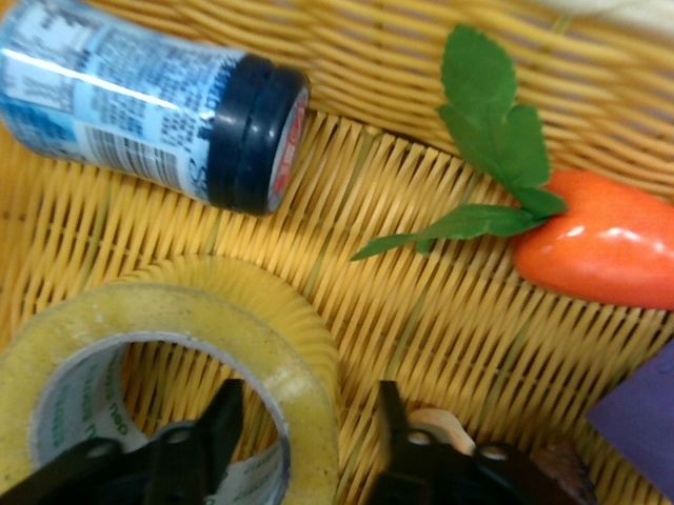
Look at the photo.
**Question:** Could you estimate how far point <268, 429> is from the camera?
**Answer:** ~0.177 meters.

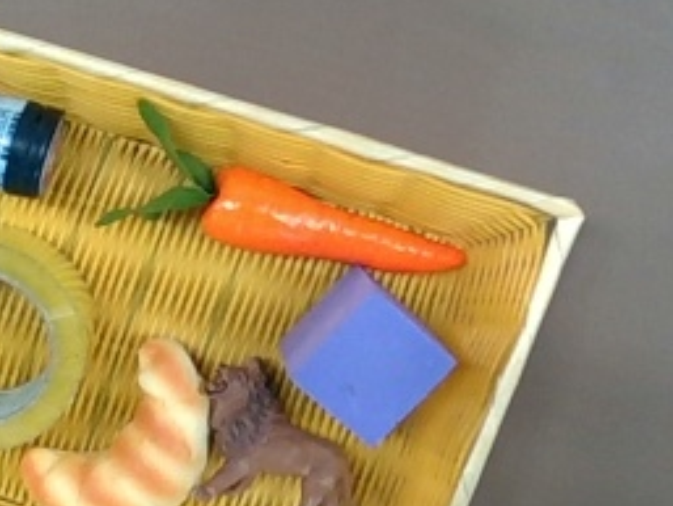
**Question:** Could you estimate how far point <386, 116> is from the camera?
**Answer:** ~0.550 meters.

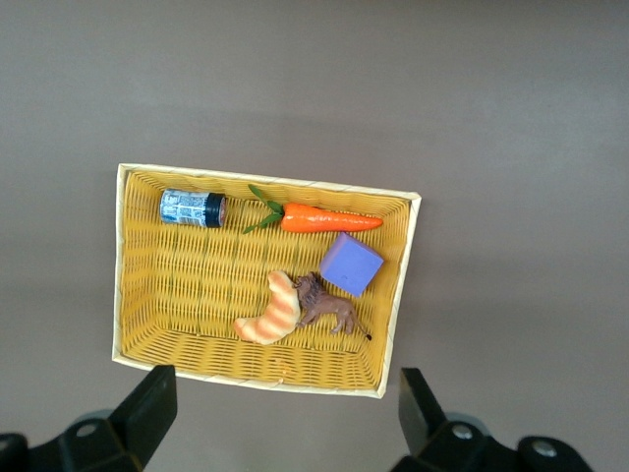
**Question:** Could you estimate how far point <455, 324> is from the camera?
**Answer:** ~0.581 meters.

